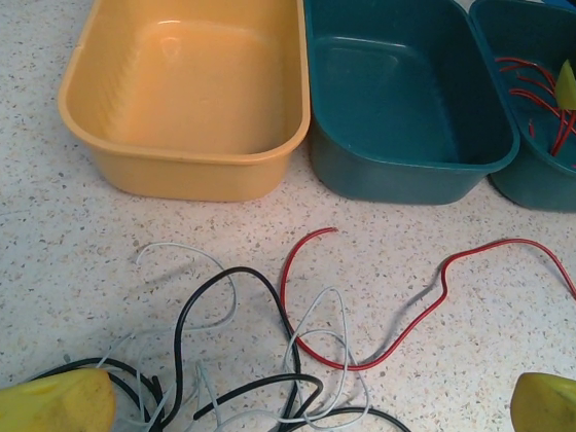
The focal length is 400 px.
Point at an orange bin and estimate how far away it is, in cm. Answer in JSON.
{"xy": [185, 93], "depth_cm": 35.8}
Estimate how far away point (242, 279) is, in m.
0.281
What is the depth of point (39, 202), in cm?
28.4
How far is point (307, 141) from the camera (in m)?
0.357
